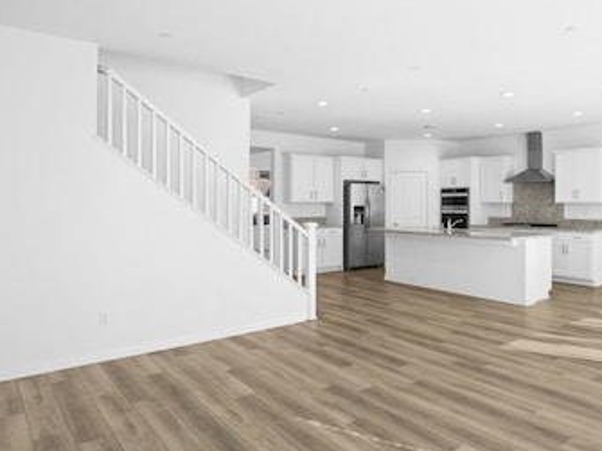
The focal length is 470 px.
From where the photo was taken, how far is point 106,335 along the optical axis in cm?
458

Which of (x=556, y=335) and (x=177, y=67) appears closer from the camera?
(x=556, y=335)

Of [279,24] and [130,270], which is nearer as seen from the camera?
[279,24]

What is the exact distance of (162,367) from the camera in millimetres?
4271

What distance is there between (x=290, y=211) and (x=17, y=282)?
577cm

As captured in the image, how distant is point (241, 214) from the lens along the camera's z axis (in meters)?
5.51

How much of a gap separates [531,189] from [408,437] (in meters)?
7.35

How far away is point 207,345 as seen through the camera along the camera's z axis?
4.83 metres

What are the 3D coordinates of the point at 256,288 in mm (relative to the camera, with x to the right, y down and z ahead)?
(-425, 675, 5308)

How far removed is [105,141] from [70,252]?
1166mm

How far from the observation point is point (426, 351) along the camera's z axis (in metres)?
4.23

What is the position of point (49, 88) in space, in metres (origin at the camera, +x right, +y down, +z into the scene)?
(-1.99, -1.13, 4.38)

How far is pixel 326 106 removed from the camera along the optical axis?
682 centimetres

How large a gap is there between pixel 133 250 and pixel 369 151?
22.7ft

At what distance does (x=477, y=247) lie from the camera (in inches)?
256

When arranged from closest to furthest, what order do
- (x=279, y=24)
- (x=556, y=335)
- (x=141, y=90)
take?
(x=279, y=24)
(x=556, y=335)
(x=141, y=90)

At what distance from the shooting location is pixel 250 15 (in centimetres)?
367

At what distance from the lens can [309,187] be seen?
30.8 feet

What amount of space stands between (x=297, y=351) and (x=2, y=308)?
7.60 ft

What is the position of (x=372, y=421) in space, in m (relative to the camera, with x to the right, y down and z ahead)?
(0.47, 1.23, 2.93)

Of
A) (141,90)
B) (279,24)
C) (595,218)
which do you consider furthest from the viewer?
(595,218)

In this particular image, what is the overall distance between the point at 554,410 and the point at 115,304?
372cm

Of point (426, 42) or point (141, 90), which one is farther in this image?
point (141, 90)
